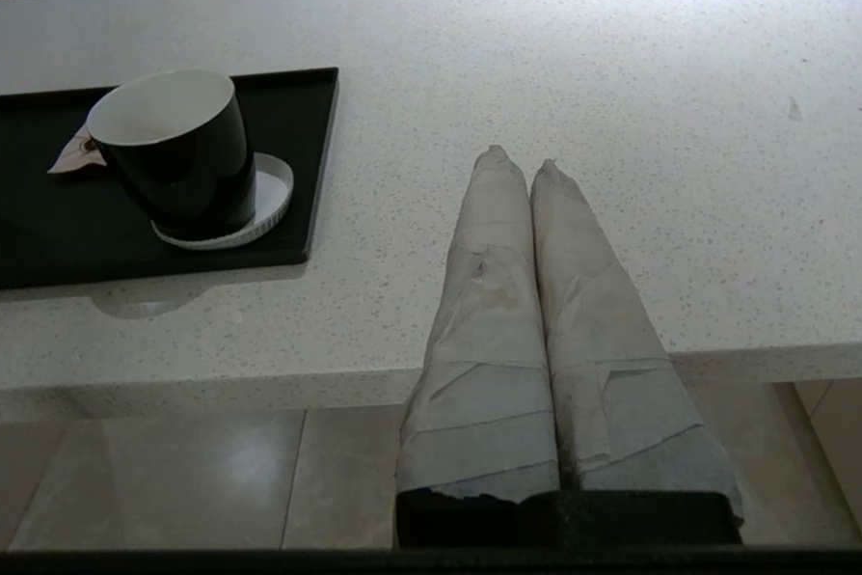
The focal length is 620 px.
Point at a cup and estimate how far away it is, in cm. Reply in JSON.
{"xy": [165, 124], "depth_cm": 39.7}
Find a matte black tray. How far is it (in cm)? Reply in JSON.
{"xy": [58, 231], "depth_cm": 45.9}
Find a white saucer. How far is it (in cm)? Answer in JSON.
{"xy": [276, 180], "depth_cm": 47.2}
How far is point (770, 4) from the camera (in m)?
0.664
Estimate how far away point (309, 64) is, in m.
0.623
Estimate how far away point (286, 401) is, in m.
0.374
